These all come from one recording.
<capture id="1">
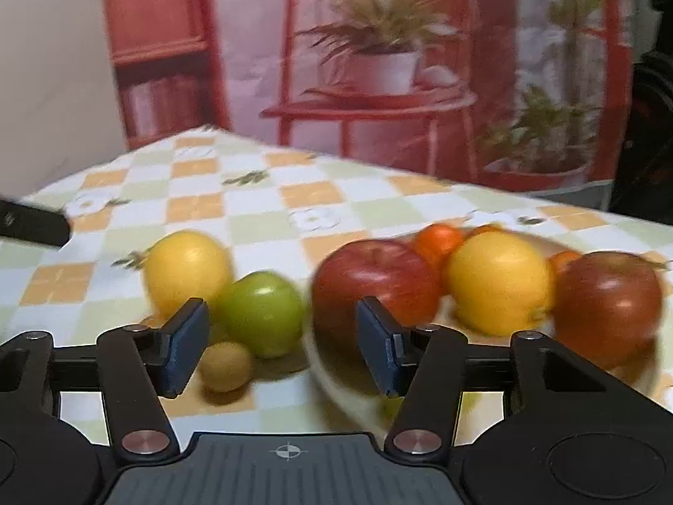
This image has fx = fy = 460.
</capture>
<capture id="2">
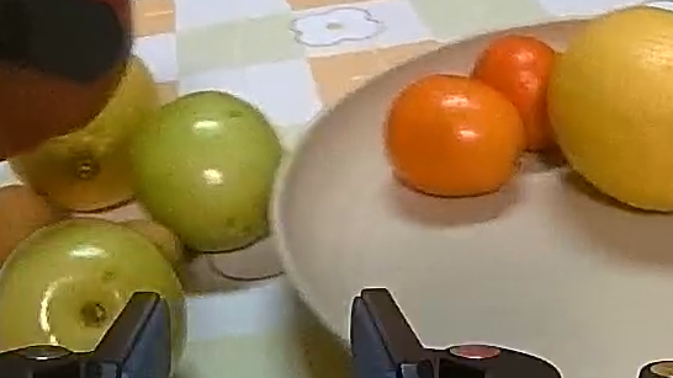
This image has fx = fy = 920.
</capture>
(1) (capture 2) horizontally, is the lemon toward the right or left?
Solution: right
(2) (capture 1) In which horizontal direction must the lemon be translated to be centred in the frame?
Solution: left
